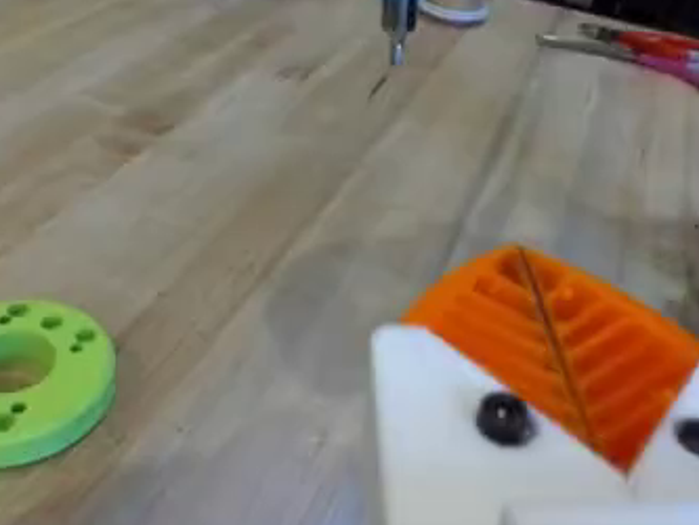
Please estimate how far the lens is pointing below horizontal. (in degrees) 38
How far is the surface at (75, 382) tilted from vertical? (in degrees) 85
